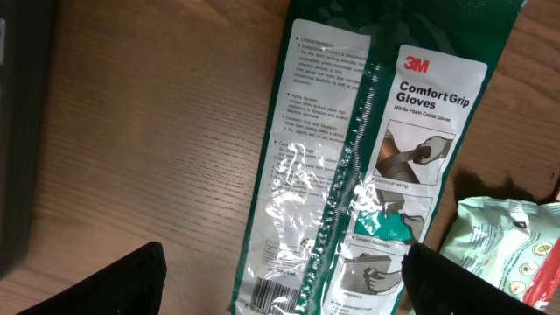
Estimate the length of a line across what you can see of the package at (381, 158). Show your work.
Real size ≈ 12.9 cm
Opposite edges: (264, 135), (447, 171)
Size in pixels = √((447 − 264)² + (171 − 135)²) = 187 px
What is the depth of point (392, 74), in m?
0.178
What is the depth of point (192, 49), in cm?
19.4
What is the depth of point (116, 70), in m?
0.199
